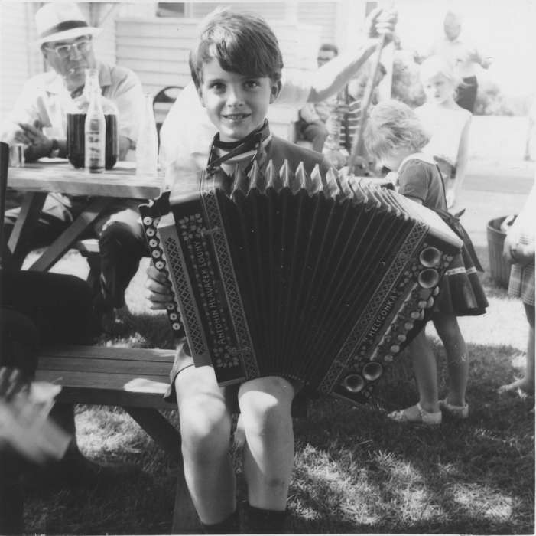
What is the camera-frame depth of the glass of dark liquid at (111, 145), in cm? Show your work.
Opposite edges: (82, 113), (82, 168)
Physical span parallel to the image plane: about 26.9 cm
Apparent span = 168 - 113 = 55 px
Focal length: about 680 px
Distance from the camera = focal length * physical span / apparent span = 680 * 26.9 / 55 = 332.6 cm
